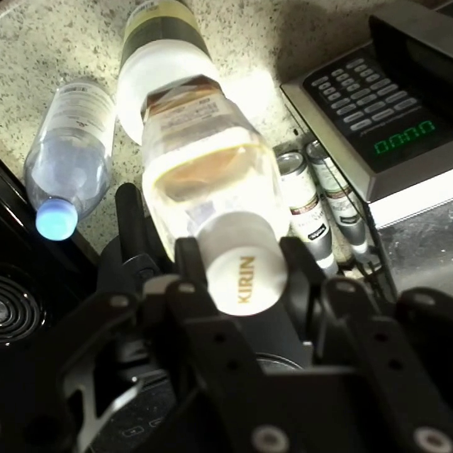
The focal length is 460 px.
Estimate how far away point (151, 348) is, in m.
0.121
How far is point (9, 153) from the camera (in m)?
0.604
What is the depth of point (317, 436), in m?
0.080
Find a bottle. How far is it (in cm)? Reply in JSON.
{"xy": [68, 164], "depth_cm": 39.3}
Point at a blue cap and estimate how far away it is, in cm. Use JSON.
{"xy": [56, 216], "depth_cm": 36.0}
